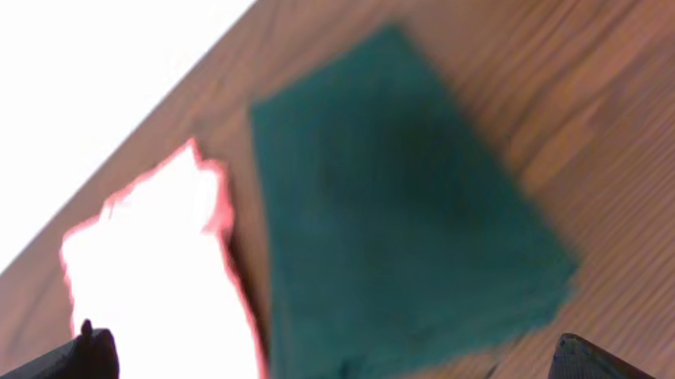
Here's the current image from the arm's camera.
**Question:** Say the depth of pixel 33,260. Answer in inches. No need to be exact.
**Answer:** 19 inches

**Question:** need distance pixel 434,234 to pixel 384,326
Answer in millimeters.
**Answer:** 68 millimeters

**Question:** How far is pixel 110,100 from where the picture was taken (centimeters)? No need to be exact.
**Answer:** 45 centimeters

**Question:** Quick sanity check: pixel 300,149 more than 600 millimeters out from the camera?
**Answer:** no

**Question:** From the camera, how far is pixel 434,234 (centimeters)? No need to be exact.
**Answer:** 29 centimeters

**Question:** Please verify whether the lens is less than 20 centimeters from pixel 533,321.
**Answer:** no

